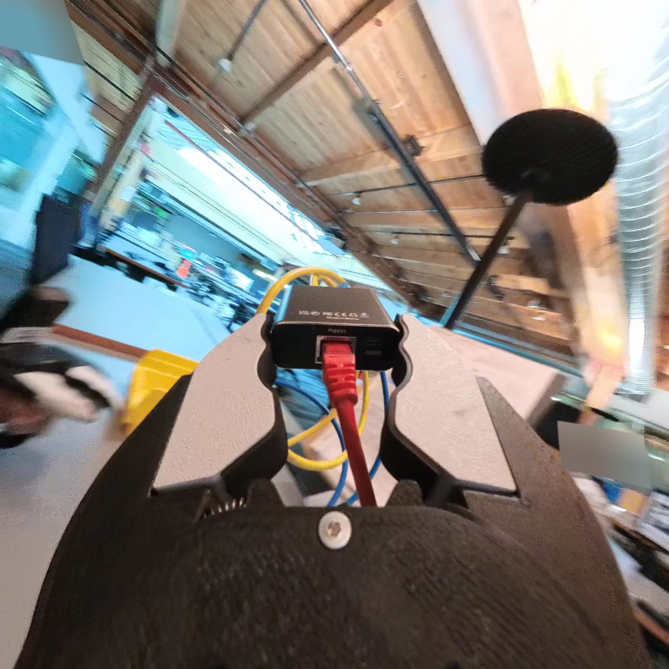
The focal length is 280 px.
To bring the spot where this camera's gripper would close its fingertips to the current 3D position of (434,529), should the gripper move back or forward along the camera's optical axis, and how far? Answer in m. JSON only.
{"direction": "back", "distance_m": 0.095}

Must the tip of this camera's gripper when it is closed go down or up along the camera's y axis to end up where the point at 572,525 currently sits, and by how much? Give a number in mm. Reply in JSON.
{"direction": "down", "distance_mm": 45}

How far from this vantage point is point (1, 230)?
4009mm

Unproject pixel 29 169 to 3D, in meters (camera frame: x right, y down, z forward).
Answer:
(-4.927, -2.662, 4.538)

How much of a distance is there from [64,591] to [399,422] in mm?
70

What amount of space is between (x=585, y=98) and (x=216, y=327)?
249.3 cm

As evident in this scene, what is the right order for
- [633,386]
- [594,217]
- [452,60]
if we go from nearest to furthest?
[452,60] < [594,217] < [633,386]

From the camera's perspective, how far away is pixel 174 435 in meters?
0.071

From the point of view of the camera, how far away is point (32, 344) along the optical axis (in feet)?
1.157

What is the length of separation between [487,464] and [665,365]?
696.9cm

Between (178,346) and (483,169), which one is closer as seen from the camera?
(178,346)

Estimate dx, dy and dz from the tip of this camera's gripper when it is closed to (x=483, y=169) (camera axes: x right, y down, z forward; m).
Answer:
(0.581, -0.633, 0.948)

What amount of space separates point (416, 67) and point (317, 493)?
11.109 feet

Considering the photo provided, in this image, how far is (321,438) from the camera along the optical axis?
585 millimetres

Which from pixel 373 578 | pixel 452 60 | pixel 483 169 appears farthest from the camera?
pixel 452 60

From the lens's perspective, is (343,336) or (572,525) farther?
(343,336)

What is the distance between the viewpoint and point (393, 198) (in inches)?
183.20

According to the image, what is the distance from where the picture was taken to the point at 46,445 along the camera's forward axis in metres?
0.393

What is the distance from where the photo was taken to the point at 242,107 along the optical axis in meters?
4.390

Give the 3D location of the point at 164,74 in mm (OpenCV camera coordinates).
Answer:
(-2442, -3737, 4028)

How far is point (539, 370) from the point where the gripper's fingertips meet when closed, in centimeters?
60.3

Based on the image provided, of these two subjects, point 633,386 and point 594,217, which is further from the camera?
point 633,386

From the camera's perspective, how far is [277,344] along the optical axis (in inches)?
4.44

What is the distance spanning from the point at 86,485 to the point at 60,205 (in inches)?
51.74

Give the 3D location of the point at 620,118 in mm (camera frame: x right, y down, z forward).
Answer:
(1404, -1059, 1377)

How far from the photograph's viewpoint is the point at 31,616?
0.784 feet

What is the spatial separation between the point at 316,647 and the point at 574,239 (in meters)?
3.530
